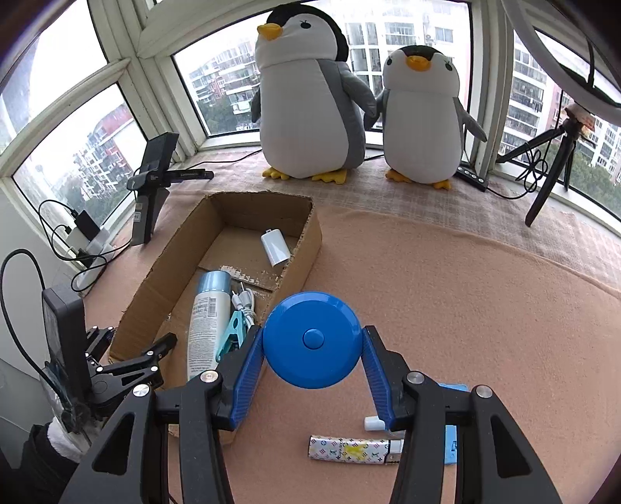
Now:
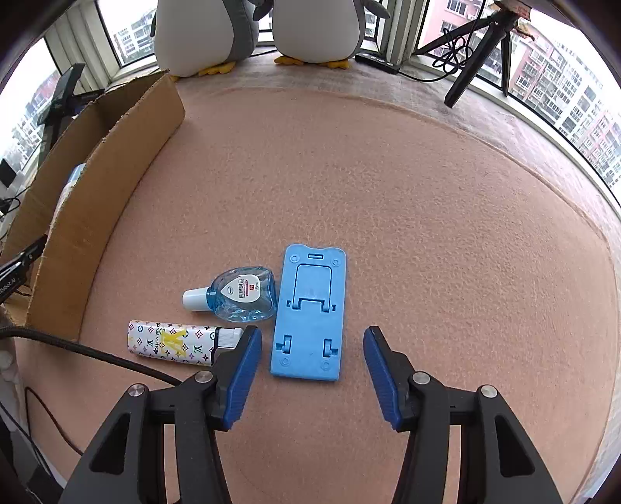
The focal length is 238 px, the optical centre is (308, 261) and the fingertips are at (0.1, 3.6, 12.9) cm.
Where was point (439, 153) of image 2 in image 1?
[525, 289]
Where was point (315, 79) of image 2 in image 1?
[428, 206]
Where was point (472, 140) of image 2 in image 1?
[546, 264]
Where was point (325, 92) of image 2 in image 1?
[441, 228]
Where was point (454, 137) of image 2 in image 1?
[534, 266]
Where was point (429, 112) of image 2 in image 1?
[516, 240]
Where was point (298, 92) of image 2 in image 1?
[420, 226]
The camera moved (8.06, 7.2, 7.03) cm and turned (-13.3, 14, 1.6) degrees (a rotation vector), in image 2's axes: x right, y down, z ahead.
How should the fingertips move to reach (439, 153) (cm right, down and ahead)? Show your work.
In image 1: (525, 289)
Lens distortion: too large to triangulate
Depth ~ 17.3 cm
Right of the camera ~ 11.7 cm
Down from the camera ~ -9.6 cm
From the fingertips = (right, down, depth) - fingertips = (11.7, -9.6, 17.3) - (0.1, 3.6, 12.9) = (11.6, -13.2, 4.4) cm
Between the fingers? no
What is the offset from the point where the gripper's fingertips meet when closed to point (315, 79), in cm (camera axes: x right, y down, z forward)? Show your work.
In image 1: (428, 206)
Lens distortion: too large to triangulate
Depth ~ 21.7 cm
Right of the camera ~ 0.8 cm
Down from the camera ~ -21.2 cm
From the fingertips = (right, down, depth) - fingertips = (0.8, -21.2, 21.7) - (0.1, 3.6, 12.9) = (0.7, -24.8, 8.8) cm
Between the fingers? no
